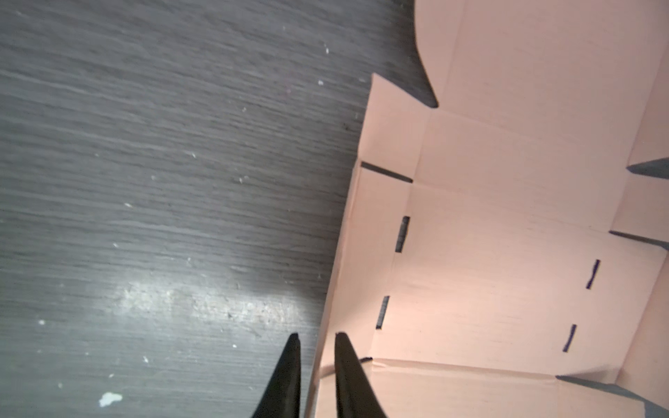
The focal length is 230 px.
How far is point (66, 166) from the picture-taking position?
0.344ft

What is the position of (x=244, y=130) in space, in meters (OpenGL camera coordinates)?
(-0.036, 0.036, -0.114)

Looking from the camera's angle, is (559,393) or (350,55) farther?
(559,393)

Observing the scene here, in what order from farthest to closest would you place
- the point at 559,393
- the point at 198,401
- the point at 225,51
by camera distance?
the point at 559,393 > the point at 198,401 > the point at 225,51

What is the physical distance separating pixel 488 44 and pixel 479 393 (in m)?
0.19

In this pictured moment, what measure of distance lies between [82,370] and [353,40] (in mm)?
207

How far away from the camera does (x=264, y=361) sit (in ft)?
0.44

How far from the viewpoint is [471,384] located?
148mm

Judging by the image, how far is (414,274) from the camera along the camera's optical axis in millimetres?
132

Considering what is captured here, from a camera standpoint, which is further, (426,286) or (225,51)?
(426,286)

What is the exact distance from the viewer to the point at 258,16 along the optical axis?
4.23 inches

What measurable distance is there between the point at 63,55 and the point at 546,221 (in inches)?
9.94

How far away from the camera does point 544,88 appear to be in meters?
0.12

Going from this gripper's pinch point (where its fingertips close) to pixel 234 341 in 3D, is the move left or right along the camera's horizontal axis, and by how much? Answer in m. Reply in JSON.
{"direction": "left", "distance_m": 0.045}

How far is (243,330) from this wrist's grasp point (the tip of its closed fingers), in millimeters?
54

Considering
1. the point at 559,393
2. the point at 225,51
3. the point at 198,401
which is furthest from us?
the point at 559,393

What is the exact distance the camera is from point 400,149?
0.12 m

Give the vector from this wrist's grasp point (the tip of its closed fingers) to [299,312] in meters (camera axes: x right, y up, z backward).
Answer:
(-0.010, -0.003, -0.037)

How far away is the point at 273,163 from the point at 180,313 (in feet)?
0.29

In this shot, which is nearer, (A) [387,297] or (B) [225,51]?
(B) [225,51]

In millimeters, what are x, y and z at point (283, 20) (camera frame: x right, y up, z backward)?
(-17, 83, -109)

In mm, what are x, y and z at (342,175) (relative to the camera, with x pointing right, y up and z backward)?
(12, 18, -123)

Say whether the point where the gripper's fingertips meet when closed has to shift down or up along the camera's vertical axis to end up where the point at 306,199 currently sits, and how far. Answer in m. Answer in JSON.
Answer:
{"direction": "up", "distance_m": 0.056}

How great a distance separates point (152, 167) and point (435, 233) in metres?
0.15

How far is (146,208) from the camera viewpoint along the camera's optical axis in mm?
112

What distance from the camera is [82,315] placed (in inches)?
4.53

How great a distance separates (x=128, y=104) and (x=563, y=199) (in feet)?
0.76
